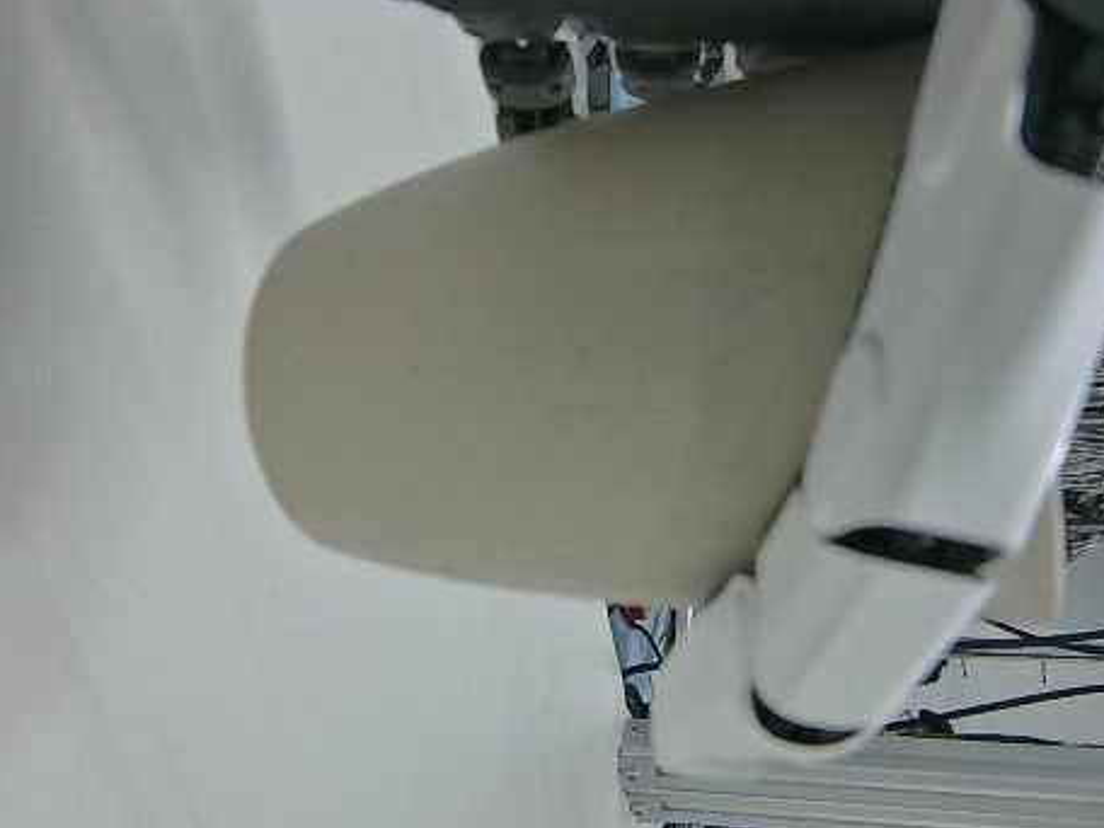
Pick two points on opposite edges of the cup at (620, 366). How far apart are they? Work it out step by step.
Real size ≈ 5.5 cm
Edge pixels: (561, 129), (680, 603)
Size in pixels = √((680 - 561)² + (603 - 129)²) = 489 px
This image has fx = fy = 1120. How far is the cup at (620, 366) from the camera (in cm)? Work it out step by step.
Distance from the camera = focal length × real size / size in pixels = 1120 × 5.5 / 489 = 12.6 cm
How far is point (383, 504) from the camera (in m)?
0.134
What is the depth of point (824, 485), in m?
0.093
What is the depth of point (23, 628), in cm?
22.4
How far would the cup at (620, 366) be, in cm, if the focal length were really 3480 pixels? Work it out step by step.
Distance from the camera = focal length × real size / size in pixels = 3480 × 5.5 / 489 = 39.1 cm
